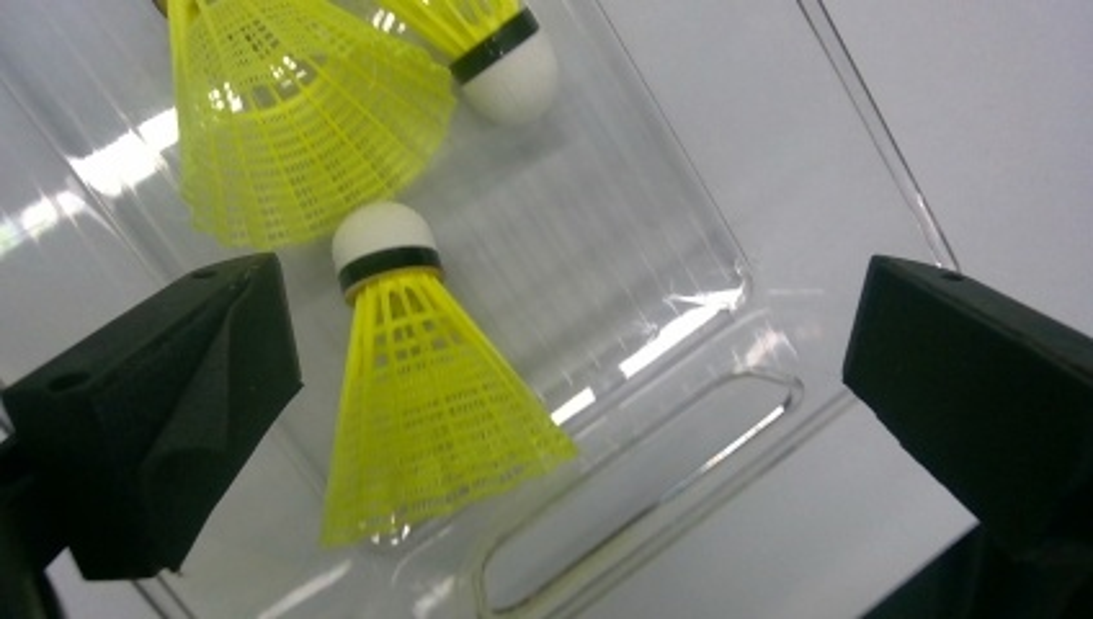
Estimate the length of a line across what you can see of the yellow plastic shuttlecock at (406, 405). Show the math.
Physical size ≈ 7.3 cm
Edges: (333, 250), (456, 509)
Size in pixels = √((456 − 333)² + (509 − 250)²) = 287 px
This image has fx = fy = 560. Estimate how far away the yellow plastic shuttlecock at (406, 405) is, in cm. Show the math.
Depth = focal length × physical size / size in pixels = 560 × 7.3 / 287 = 14.2 cm
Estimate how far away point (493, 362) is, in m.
0.144
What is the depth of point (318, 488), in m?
0.165
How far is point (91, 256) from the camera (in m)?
0.150
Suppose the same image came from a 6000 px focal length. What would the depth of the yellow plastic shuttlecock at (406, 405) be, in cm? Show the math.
Depth = focal length × physical size / size in pixels = 6000 × 7.3 / 287 = 152.6 cm
